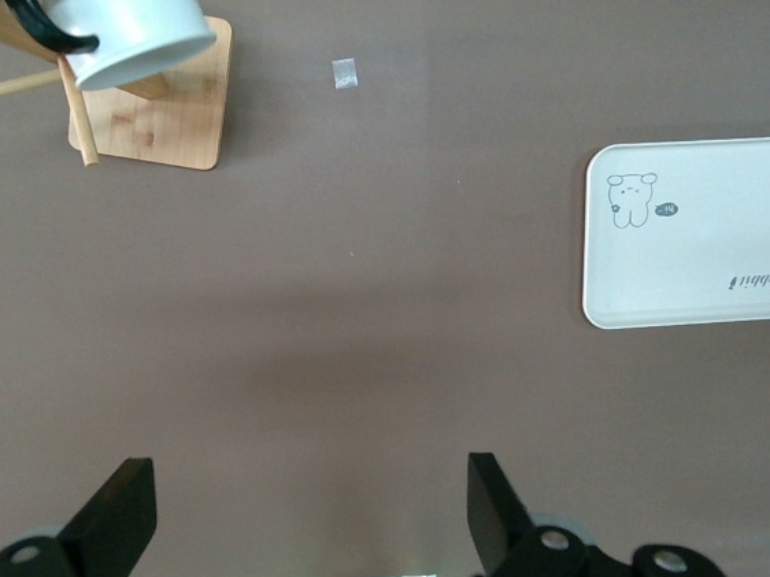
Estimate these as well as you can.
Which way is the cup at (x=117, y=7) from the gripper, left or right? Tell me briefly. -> To center on the cup at (x=117, y=7), the arm must translate left.
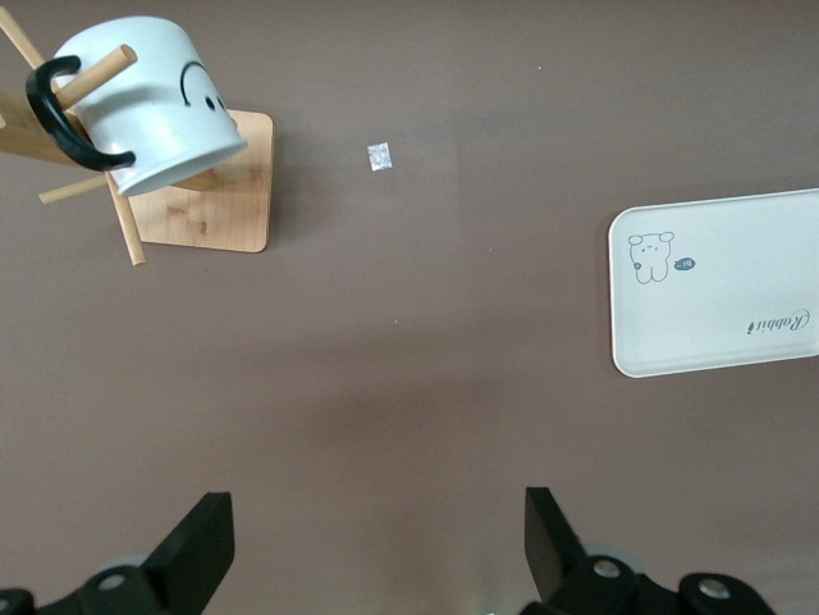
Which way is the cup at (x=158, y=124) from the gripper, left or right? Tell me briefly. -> To center on the cup at (x=158, y=124), the arm must translate left.
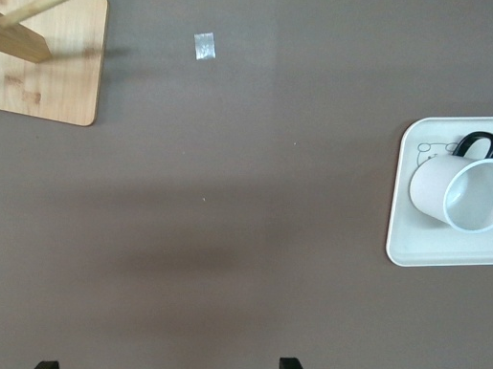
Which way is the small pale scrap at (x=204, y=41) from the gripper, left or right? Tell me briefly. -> To center on the small pale scrap at (x=204, y=41), the arm must translate right.
